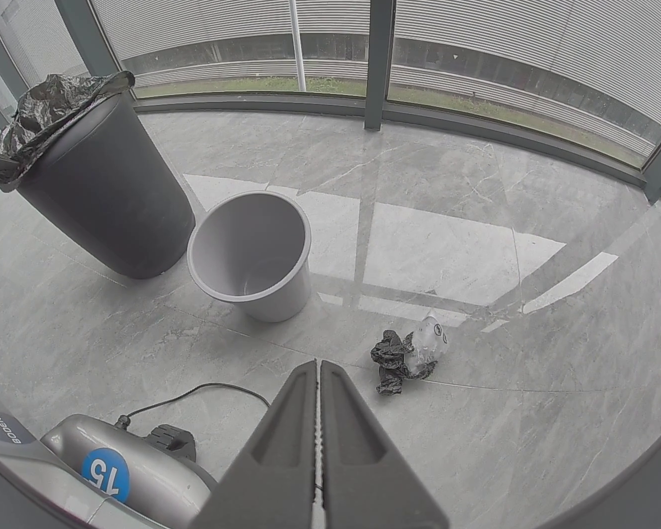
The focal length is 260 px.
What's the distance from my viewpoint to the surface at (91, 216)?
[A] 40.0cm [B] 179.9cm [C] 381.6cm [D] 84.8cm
A
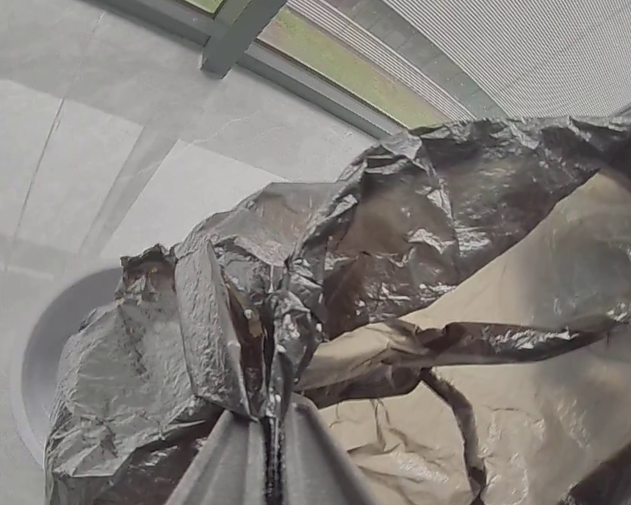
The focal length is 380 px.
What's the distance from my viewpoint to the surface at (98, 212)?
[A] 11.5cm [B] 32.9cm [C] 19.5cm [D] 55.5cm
D
